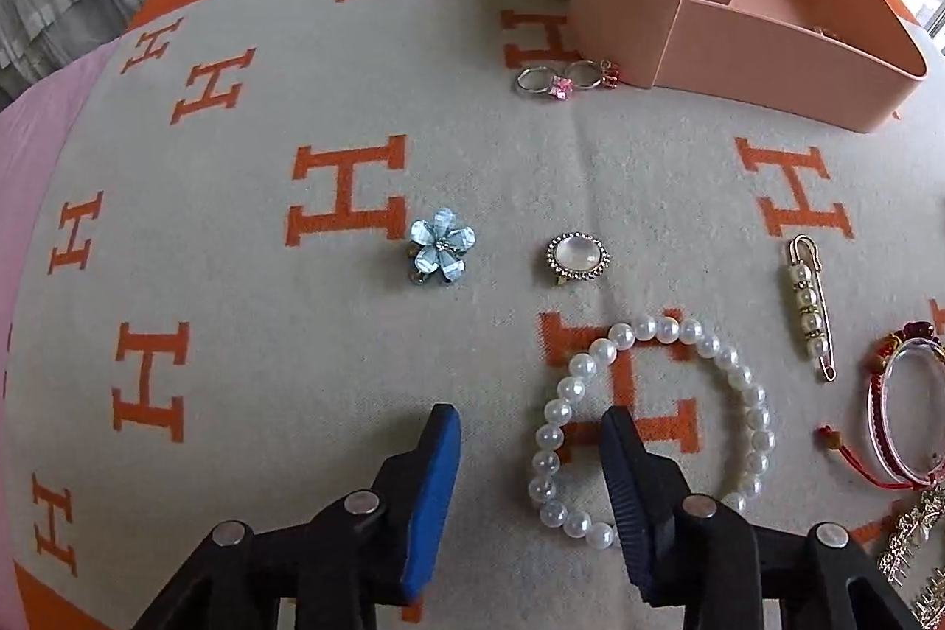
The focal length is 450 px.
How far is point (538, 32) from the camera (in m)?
0.17
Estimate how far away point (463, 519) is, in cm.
11.9
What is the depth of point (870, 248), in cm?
14.6
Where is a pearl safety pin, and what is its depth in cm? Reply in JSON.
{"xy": [812, 306], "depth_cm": 13.2}
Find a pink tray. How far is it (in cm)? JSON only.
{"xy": [785, 58], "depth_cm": 13.6}
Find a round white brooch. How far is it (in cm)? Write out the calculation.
Position in the image: (576, 259)
Opposite edges: (546, 258), (608, 254)
Size in the image = sqrt((608 - 546)^2 + (258 - 254)^2) = 62 px
Physical size ≈ 1.9 cm
Distance = focal length * physical size / size in the image = 450 * 1.9 / 62 = 13.8 cm
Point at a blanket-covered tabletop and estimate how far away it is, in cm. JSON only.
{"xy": [247, 368], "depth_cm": 13.0}
